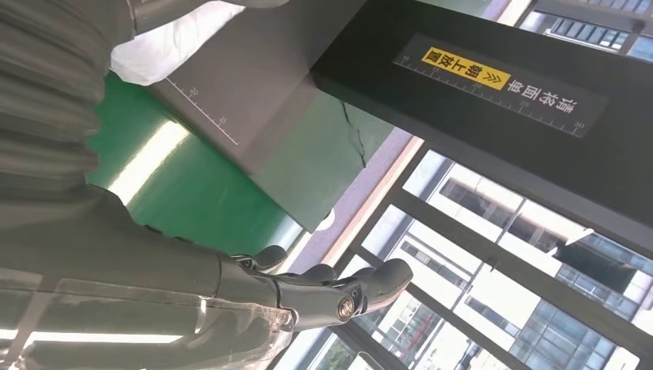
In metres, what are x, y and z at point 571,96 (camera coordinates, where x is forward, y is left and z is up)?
(0.307, -0.220, 0.078)

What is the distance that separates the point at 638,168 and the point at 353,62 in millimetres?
287

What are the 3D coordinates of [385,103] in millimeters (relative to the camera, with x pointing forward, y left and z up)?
(376, -64, 88)

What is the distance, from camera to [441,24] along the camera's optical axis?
38.2cm

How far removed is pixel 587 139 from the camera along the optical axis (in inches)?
11.43

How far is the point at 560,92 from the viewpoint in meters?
0.31

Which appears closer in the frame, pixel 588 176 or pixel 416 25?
pixel 588 176

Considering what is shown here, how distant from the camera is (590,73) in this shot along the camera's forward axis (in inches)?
12.13

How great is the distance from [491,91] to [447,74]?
48mm

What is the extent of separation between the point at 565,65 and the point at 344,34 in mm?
240

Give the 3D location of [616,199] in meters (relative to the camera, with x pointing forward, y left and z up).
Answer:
(0.268, -0.228, -0.012)

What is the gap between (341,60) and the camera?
1.358 ft

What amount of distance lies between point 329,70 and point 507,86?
0.20m

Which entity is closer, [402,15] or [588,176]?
[588,176]

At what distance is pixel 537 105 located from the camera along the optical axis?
1.034 feet

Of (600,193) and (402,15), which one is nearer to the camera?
(600,193)

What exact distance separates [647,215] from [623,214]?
0.01 metres

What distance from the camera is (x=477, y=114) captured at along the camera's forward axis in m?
0.33

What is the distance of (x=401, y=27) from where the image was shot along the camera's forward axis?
39.9cm

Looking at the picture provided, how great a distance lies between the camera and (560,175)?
0.948ft

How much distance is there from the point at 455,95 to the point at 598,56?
0.13m
